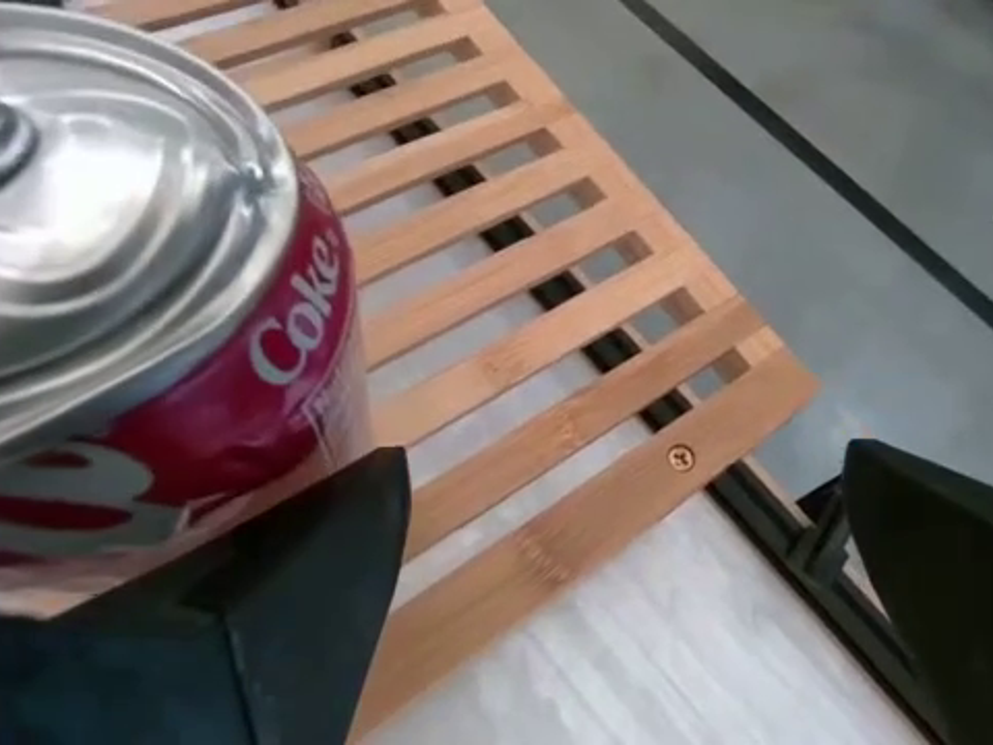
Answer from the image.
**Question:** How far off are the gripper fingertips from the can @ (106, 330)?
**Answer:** 3 in

